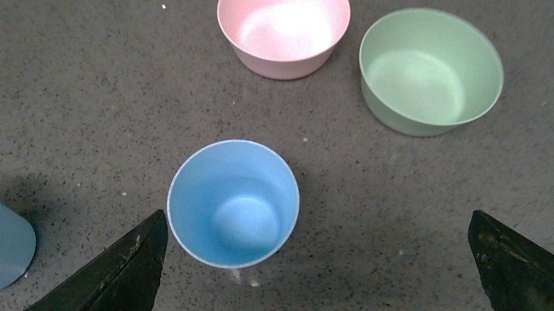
[request] If the hand keeps moving straight where it points, how far until the fingertips are level with the cup seen at x=232, y=202? No need to be exact. Use a full sentence.
[reply] In the gripper's forward direction, the gap from the tips to the cup seen at x=232, y=202 measures 150 mm.
[request] How far does the pink bowl seen at x=283, y=13 lie from the point of view of this shot? No need to be exact. Use a full sentence.
[reply] Seen from the camera, the pink bowl seen at x=283, y=13 lies at a depth of 380 mm.
[request] fingertips to the green bowl seen at x=432, y=71, forward component along the tool axis only? No need to be exact. Use a full sentence.
[reply] Counting only the direction the gripper points, the green bowl seen at x=432, y=71 is ahead of the jaw tips by 259 mm.
[request] Does the end effector need a leftward or rightward shift to align with the cup seen at x=232, y=202? Use a full sentence.
[reply] To center on the cup seen at x=232, y=202, the arm must translate left.
[request] From the jaws, how far left or right is the green bowl seen at x=432, y=71? No need to be exact. Use a full sentence.
[reply] I need to move sideways to line up with the green bowl seen at x=432, y=71, and the move is 136 mm right.
